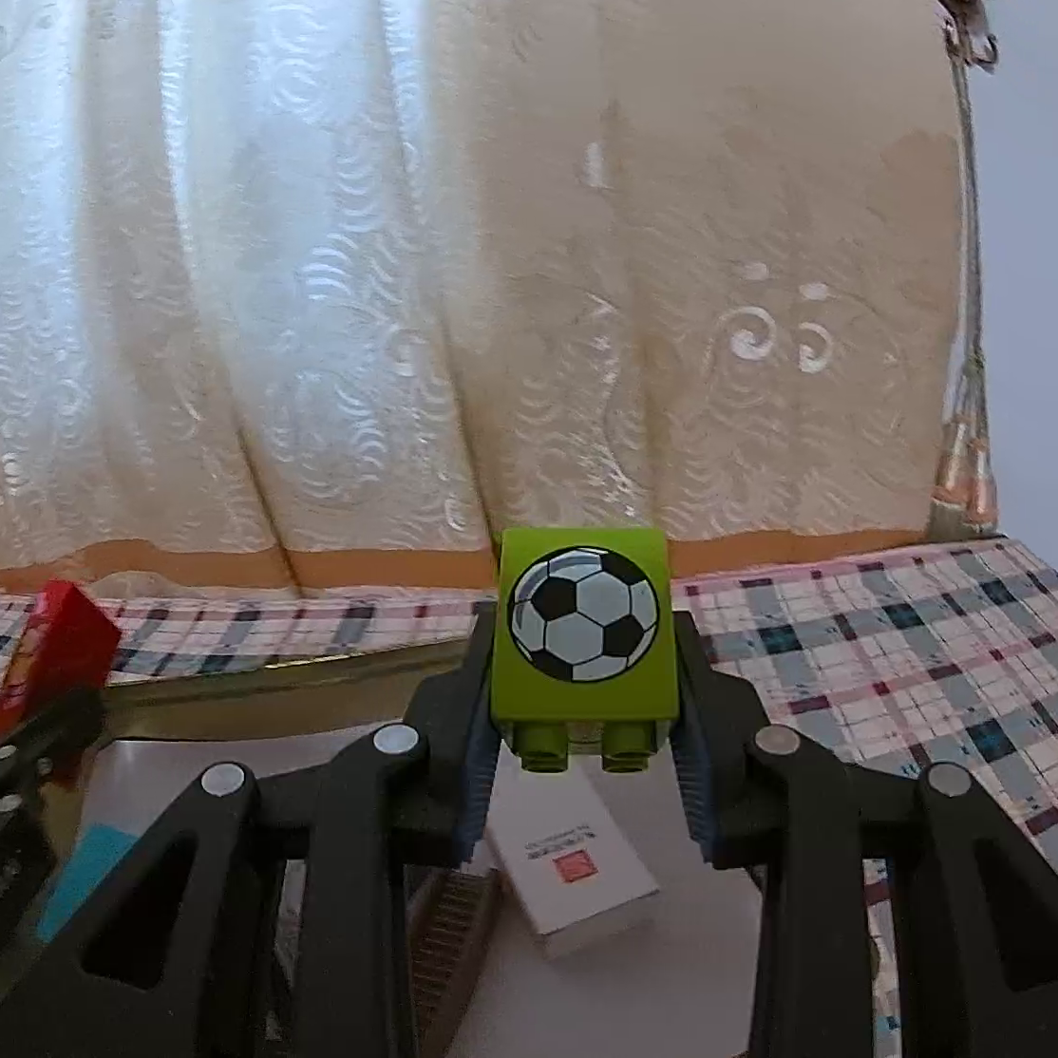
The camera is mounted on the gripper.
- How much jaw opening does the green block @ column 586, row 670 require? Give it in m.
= 0.03
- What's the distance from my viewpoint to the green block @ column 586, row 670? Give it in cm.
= 9
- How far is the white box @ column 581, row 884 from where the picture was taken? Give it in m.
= 0.15
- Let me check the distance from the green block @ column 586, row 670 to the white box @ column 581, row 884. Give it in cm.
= 11
